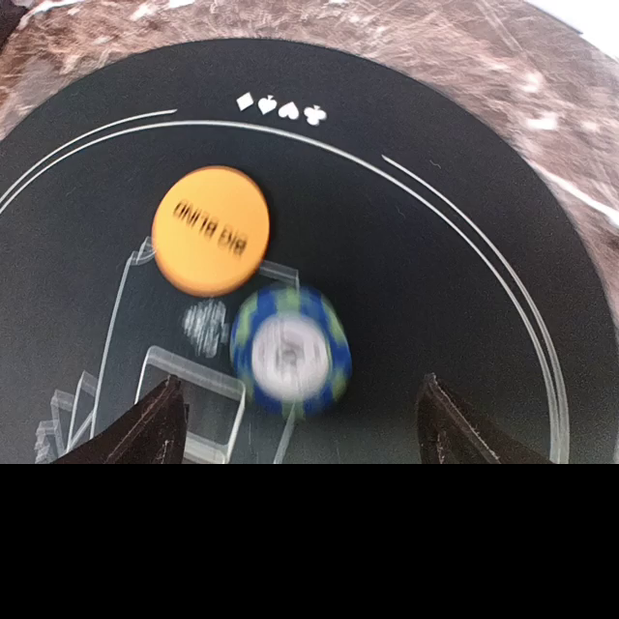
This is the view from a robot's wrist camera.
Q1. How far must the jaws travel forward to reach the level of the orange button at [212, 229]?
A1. 5.5 cm

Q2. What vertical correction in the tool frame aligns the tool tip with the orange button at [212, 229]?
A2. 3.2 cm up

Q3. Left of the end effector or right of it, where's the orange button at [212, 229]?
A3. Left

